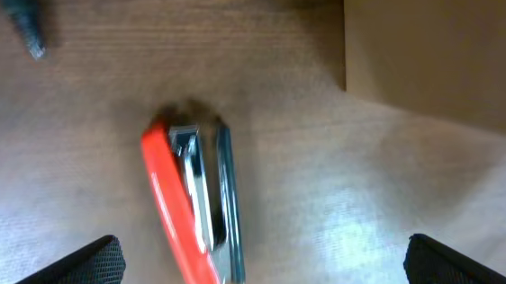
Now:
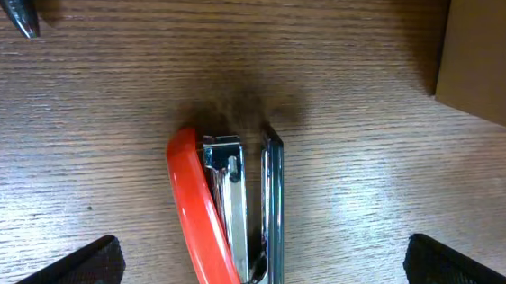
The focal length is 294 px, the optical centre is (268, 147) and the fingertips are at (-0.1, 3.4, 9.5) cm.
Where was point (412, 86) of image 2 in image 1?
[328, 85]
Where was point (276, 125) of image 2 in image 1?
[226, 119]
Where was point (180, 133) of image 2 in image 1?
[151, 126]
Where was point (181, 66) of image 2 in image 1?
[150, 76]
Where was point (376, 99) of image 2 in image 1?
[302, 96]
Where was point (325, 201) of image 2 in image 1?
[273, 182]
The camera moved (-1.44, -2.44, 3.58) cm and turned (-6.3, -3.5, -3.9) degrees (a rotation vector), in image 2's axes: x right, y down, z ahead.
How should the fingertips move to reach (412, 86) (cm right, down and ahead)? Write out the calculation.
Same point in image 1: (328, 85)
Lens distortion: small
Corrected for the turn = (328, 85) rotated by (6.3, 3.5, 3.9) degrees = (354, 54)
Disparity in x = 354 - 412 = -58 px
Pixels from centre = 354 - 268 = 86 px
Depth = (focal length * move right - pixels from centre * move ahead) / disparity = (294 * (-1.44) - 86 * 3.58) / (-58) = (-423.36 - 307.88) / (-58) = -731.24 / (-58) = 12.6 cm
Right of the camera = (x - centre x) * depth / focal length = (412 - 268) * 12.6 / 294 = 6.2 cm
Down from the camera = (y - centre y) * depth / focal length = (86 - 147) * 12.6 / 294 = -2.6 cm
Offset = (right, down, depth) - fingertips = (6.2, -2.6, 12.6) - (-0.1, 3.4, 9.5) = (6.3, -6.0, 3.1) cm
Between the fingers? no
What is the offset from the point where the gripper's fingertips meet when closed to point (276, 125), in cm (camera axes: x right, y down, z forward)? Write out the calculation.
Same point in image 1: (226, 119)
Lens distortion: small
Corrected for the turn = (226, 119) rotated by (6.3, 3.5, 3.9) degrees = (247, 84)
Disparity in y = 84 - 125 = -41 px
Pixels from centre = 84 - 147 = -63 px
Depth = (focal length * move down - pixels from centre * move ahead) / disparity = (294 * (-2.44) - (-63) * 3.58) / (-41) = (-717.36 - (-225.54)) / (-41) = -491.82 / (-41) = 12.0 cm
Right of the camera = (x - centre x) * depth / focal length = (276 - 268) * 12.0 / 294 = 0.3 cm
Down from the camera = (y - centre y) * depth / focal length = (125 - 147) * 12.0 / 294 = -0.9 cm
Offset = (right, down, depth) - fingertips = (0.3, -0.9, 12.0) - (-0.1, 3.4, 9.5) = (0.4, -4.3, 2.5) cm
Between the fingers? no
